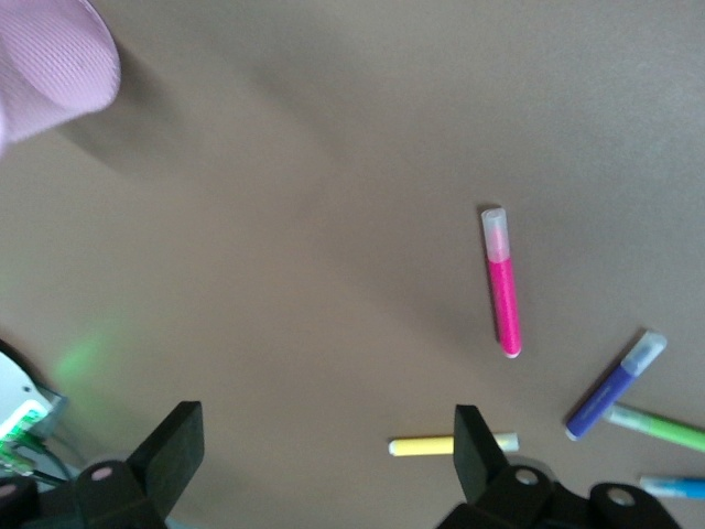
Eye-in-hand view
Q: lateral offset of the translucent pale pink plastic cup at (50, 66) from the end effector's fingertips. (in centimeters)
15.7 centimeters left to line up with the translucent pale pink plastic cup at (50, 66).

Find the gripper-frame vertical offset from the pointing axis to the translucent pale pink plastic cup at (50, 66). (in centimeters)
The TCP, moving up or down in gripper coordinates to center on the translucent pale pink plastic cup at (50, 66), needs to go 16.7 centimeters up.

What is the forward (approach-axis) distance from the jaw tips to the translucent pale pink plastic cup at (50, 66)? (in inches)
It's 3.2 inches.

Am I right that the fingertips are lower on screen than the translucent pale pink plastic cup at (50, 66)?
Yes.

